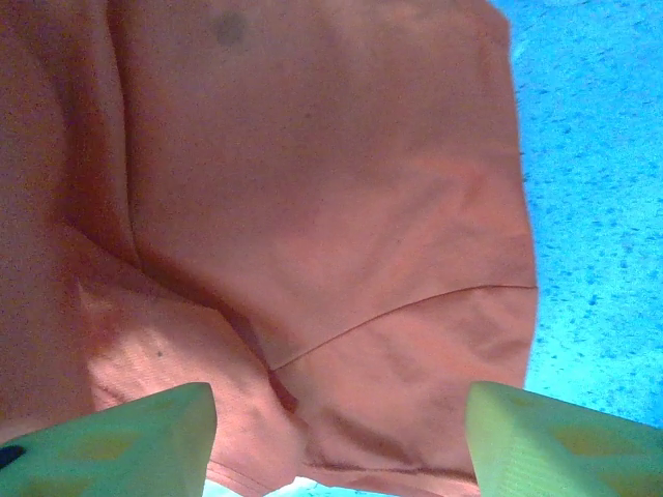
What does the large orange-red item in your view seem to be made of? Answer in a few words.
Soft woven or knit fabric
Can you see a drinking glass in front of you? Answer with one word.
No
How far is the surface at (445,390) from me, looking through this camera? Give it in centimetres. Just the number.
23.2
What is the Euclidean distance between the surface at (76,96) and the orange t-shirt at (311,206)? Give it in centimetres. Just the number.
14.9
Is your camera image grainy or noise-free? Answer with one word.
Grainy
How far does the camera sit from the orange t-shirt at (311,206)? Give it in centimetres. Just the number.
23.9
